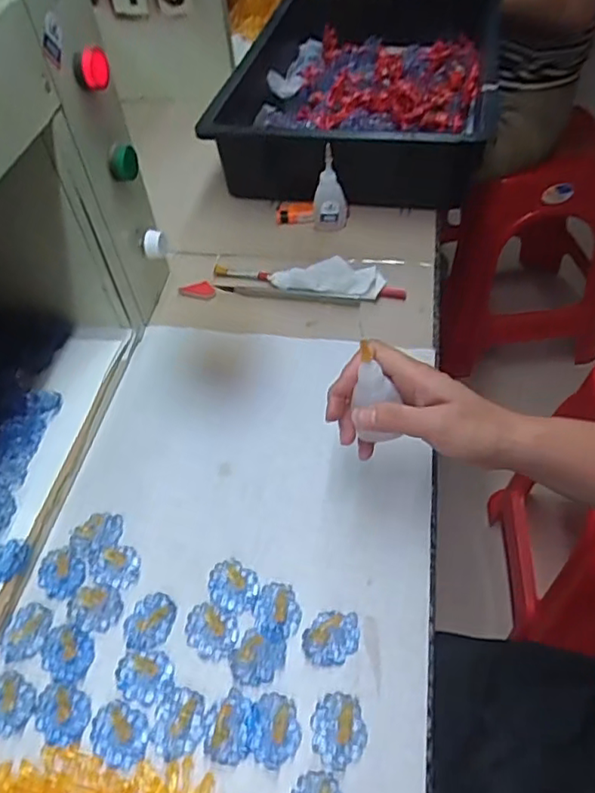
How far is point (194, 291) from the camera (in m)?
0.611
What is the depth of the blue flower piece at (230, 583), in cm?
40.9
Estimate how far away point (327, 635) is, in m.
0.380
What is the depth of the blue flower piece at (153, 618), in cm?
39.8
